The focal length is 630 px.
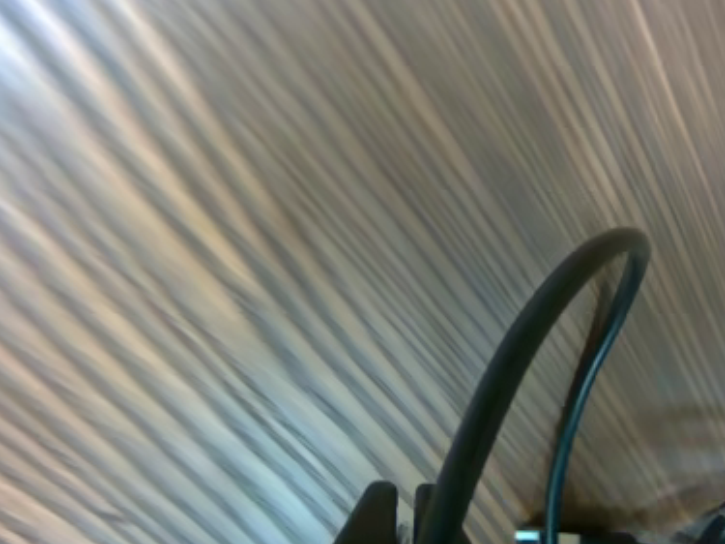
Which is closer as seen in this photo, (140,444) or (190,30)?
(190,30)

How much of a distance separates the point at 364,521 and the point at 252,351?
5.5 cm

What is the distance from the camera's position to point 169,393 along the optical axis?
5.05 inches

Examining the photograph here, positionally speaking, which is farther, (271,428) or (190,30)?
(271,428)

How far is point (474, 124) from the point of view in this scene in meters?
0.11

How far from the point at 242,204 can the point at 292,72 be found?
24mm

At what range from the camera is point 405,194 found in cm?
11.1

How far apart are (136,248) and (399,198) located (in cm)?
4.6

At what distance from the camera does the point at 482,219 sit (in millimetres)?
115

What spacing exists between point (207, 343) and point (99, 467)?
0.133ft

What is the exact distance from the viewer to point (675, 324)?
0.431ft

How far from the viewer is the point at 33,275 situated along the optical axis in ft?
0.37

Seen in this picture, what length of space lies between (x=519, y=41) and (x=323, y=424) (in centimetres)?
8.6

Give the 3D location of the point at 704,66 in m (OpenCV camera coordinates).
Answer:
(0.058, -0.035, 0.103)

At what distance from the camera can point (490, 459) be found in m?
0.15

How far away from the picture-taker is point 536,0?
0.10 metres

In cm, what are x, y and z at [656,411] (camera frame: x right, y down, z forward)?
(7.1, 3.3, 14.4)

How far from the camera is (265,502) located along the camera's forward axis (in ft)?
0.48

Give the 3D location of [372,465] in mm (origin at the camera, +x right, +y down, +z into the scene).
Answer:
(2, 45, 144)

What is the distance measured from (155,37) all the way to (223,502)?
101mm
